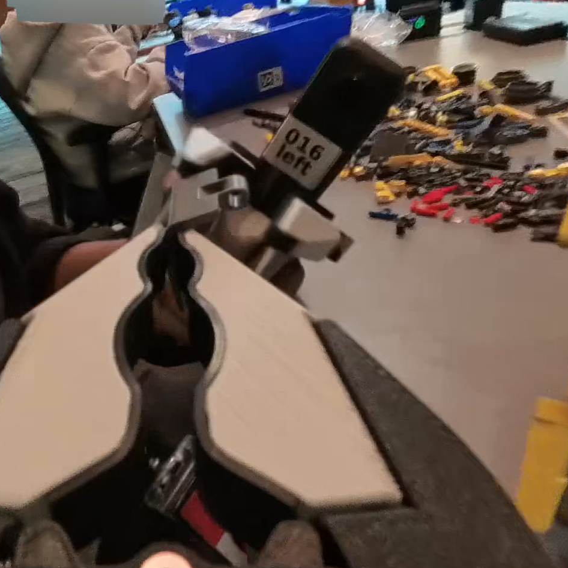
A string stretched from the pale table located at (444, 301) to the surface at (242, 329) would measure 10.1 inches.
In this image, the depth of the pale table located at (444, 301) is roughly 13.0 inches.
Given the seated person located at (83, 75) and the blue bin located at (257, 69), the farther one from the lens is the seated person.
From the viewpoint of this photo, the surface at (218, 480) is 2.8 inches away.
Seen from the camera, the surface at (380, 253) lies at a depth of 15.2 inches.
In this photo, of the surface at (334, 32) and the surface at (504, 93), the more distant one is the surface at (334, 32).
